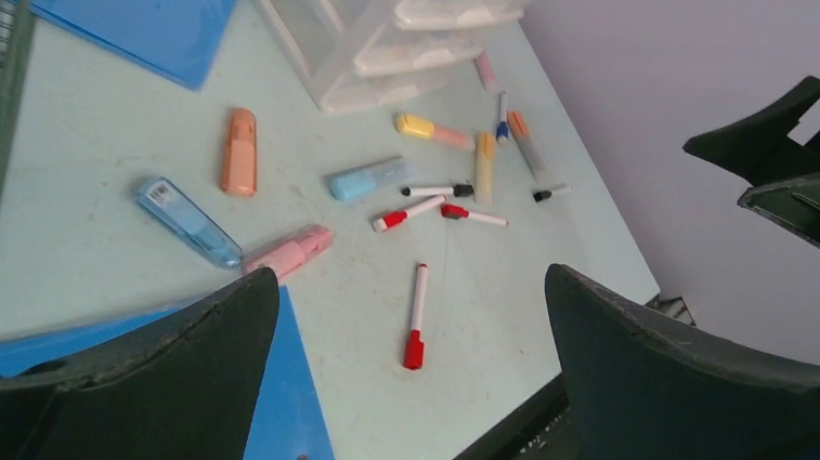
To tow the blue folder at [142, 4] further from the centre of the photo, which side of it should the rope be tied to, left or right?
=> left
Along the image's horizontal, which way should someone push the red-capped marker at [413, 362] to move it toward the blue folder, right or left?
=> left
